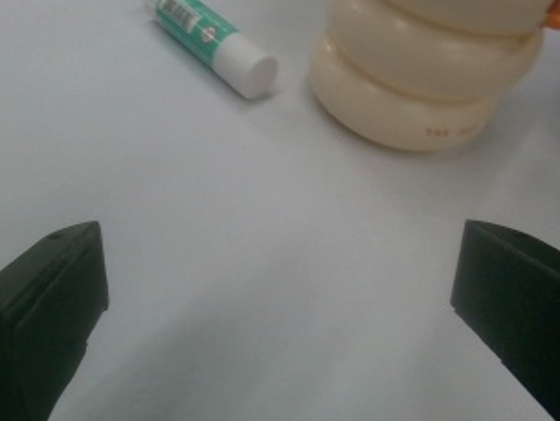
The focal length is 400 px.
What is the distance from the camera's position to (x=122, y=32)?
9.12 inches

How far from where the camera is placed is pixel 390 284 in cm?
16.6

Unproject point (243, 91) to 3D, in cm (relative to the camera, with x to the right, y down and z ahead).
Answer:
(-2.0, -6.3, 20.8)

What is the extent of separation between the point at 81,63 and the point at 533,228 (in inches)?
9.67

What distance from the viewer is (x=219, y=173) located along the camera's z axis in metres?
0.181

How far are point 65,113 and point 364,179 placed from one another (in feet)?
0.489

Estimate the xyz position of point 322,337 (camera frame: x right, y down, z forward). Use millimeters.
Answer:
(15, 46, 146)

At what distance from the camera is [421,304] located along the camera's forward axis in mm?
163

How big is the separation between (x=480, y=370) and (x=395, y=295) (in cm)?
3.8

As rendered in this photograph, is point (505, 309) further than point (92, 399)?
No

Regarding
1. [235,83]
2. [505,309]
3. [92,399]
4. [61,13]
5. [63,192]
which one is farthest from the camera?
[61,13]

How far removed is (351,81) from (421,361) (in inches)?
4.98

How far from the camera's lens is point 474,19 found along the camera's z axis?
15.7 cm

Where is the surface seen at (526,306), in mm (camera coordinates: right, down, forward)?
(41, 16, 71)

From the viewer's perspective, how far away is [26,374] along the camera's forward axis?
0.059m

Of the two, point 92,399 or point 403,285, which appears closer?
point 92,399

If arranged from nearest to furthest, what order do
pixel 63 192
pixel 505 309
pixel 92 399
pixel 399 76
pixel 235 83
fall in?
1. pixel 505 309
2. pixel 92 399
3. pixel 63 192
4. pixel 399 76
5. pixel 235 83

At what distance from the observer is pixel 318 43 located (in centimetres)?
21.7

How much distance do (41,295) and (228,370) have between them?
0.263ft

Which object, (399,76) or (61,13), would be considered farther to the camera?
(61,13)

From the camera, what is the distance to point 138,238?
5.99 inches

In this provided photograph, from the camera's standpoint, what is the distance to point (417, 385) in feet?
0.469
